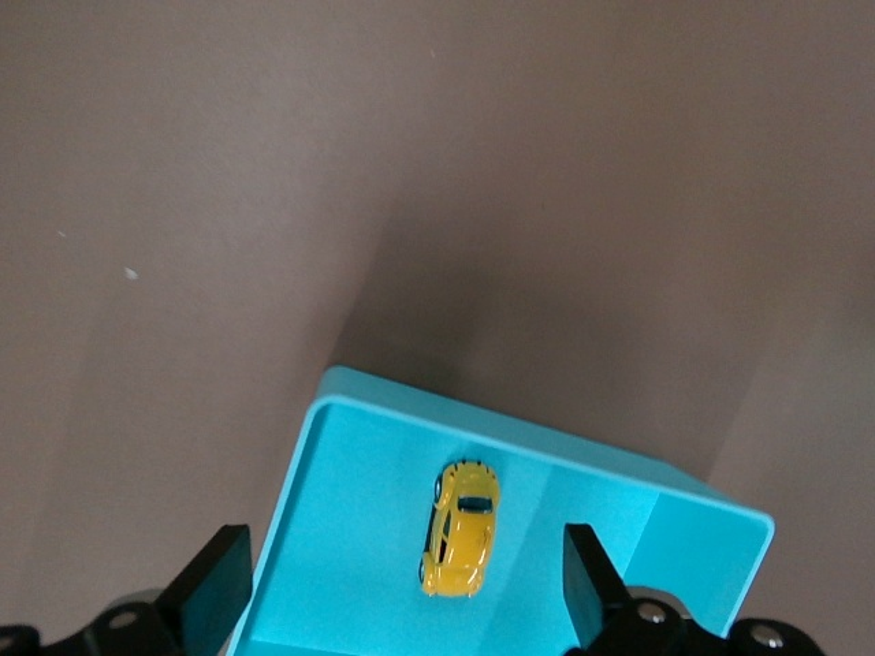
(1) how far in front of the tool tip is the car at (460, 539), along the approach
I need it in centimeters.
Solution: 19.8 cm ahead.
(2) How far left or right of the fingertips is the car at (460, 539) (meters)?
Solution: For the car at (460, 539): 0.023 m right.
